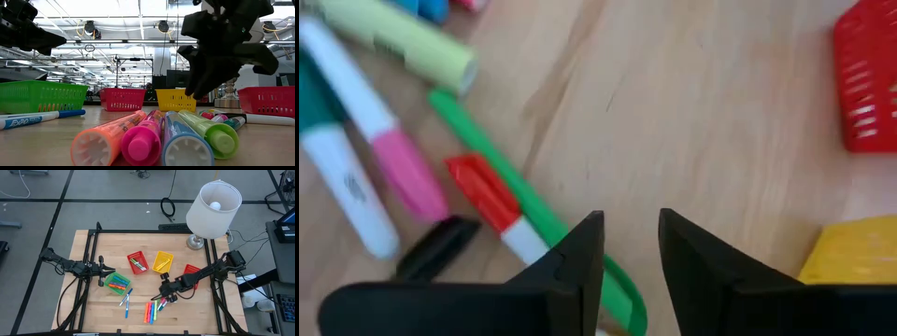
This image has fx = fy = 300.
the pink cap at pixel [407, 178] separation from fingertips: 83 mm
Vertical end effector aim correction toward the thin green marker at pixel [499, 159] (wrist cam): up
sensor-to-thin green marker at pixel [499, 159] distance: 124 mm
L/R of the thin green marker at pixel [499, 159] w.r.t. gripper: left
